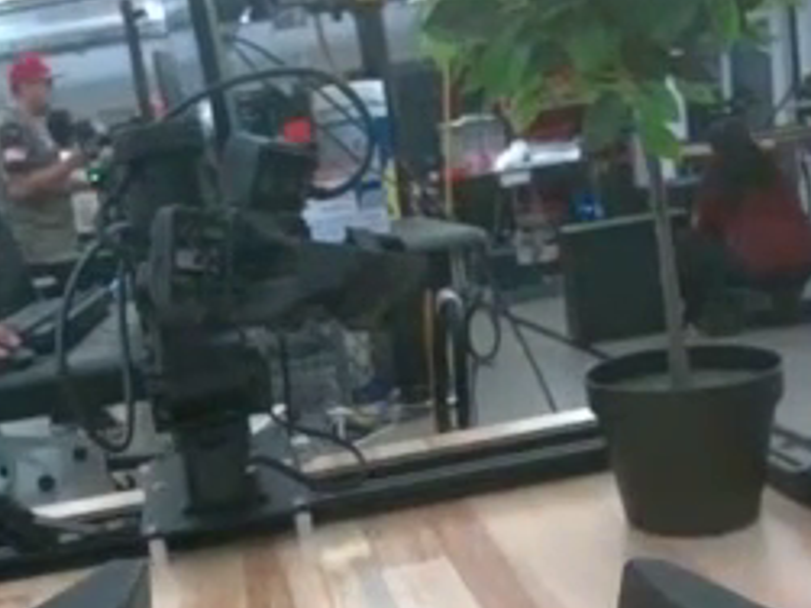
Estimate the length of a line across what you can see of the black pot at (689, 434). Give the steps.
Real size ≈ 9.2 cm
Edges: (605, 441), (767, 441)
Size in pixels = 767 − 605 = 162 px
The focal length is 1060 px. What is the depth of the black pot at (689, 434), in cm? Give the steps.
Distance from the camera = focal length × real size ÷ size in pixels = 1060 × 9.2 ÷ 162 = 60.2 cm
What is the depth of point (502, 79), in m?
0.596
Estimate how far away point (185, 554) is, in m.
0.760
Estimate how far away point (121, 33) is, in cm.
397.2
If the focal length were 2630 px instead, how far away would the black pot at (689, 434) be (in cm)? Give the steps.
Distance from the camera = focal length × real size ÷ size in pixels = 2630 × 9.2 ÷ 162 = 149.4 cm
